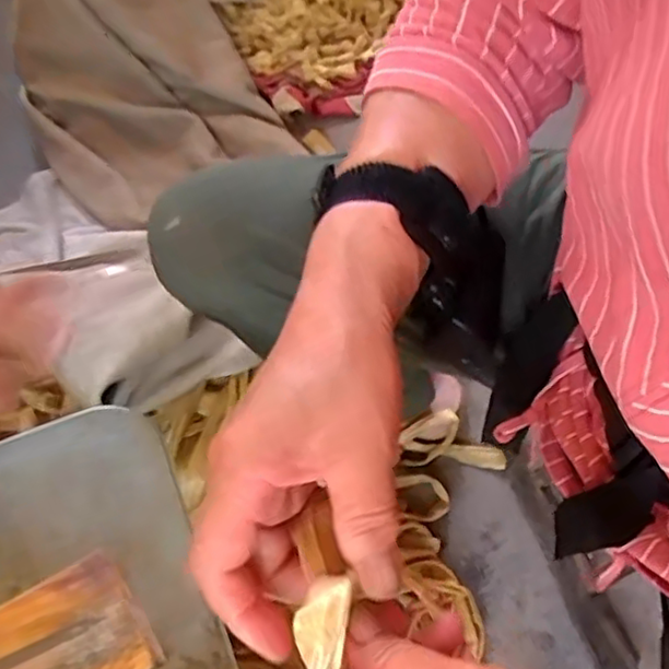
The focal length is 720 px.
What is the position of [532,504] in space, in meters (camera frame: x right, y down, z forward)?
(0.225, 0.192, 0.783)

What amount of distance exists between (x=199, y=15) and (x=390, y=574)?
1.018 metres

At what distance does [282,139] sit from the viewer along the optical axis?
1043mm

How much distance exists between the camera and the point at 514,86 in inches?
13.02

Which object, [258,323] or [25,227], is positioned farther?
[25,227]

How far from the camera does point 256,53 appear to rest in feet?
3.686

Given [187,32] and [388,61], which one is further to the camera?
[187,32]

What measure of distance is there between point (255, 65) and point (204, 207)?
0.751 meters

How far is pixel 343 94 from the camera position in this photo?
3.611 ft

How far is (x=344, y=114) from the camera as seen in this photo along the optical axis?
1079 mm

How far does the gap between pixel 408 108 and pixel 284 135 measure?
758mm

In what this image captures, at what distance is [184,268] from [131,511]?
152mm

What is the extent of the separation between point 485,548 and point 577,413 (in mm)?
443

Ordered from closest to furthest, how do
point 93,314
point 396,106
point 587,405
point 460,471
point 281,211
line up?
point 396,106, point 587,405, point 281,211, point 93,314, point 460,471

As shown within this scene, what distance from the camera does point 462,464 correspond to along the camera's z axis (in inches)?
32.04

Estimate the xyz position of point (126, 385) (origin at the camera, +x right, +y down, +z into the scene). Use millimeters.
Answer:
(-183, 46, 664)

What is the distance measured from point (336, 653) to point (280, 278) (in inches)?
9.80

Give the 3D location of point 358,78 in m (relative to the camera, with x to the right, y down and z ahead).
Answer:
(0.039, -0.390, 1.115)

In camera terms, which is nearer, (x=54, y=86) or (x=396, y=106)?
(x=396, y=106)

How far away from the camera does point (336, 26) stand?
1160mm

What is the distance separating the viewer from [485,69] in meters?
0.322

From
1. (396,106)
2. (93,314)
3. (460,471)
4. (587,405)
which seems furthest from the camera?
(460,471)

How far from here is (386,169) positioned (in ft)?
0.980
